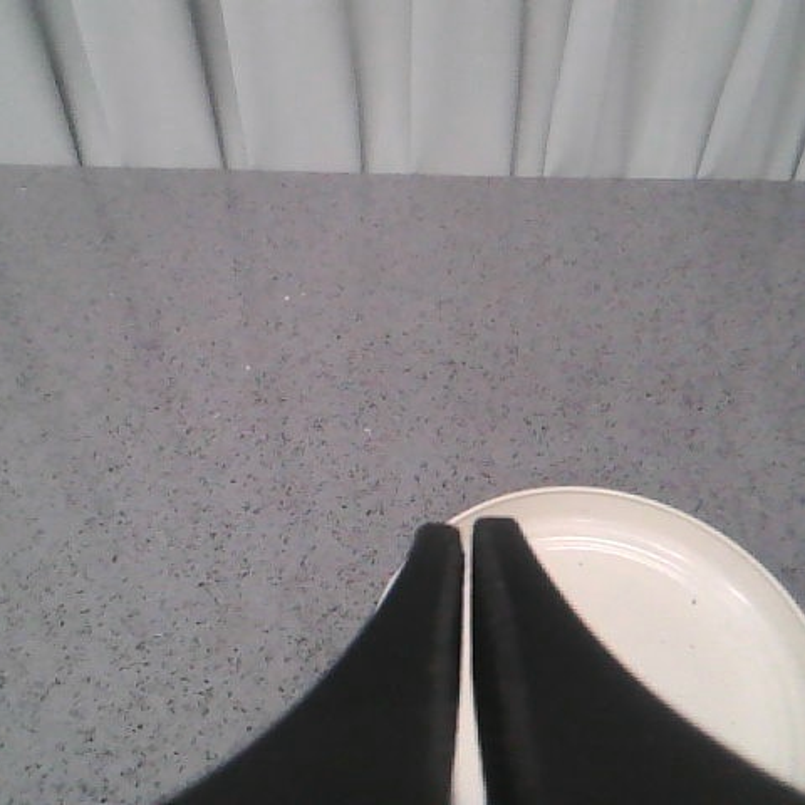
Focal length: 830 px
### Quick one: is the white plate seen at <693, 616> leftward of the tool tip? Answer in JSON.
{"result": false}

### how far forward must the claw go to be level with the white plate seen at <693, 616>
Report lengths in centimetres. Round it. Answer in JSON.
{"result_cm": 21}

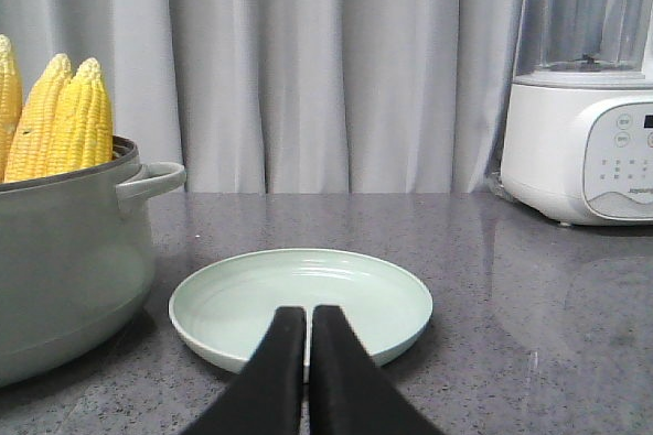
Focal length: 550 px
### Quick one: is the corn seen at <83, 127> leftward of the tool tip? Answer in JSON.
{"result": true}

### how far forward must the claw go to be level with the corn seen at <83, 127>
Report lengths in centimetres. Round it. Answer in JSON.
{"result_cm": 31}

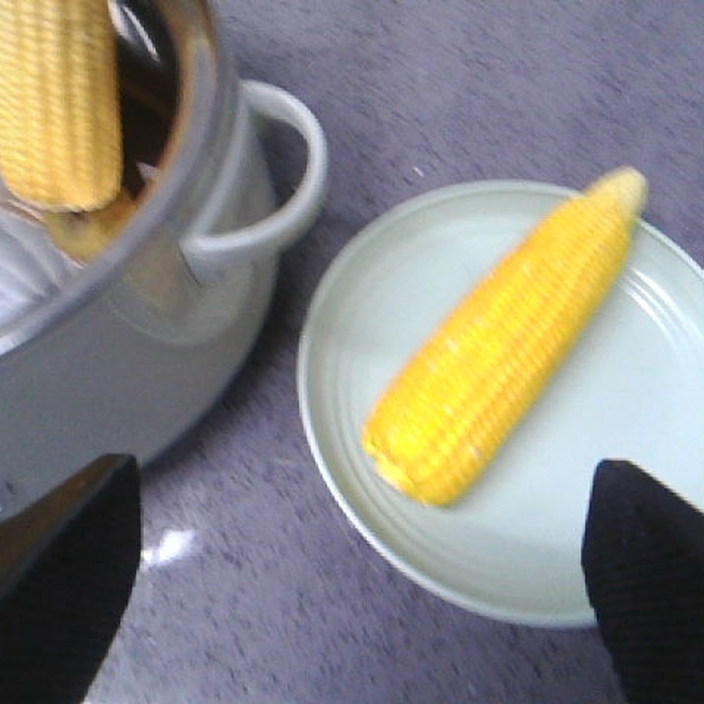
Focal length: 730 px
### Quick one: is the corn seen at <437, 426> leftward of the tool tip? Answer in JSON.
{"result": false}

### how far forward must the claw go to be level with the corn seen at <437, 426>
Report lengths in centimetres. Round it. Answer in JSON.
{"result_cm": 15}

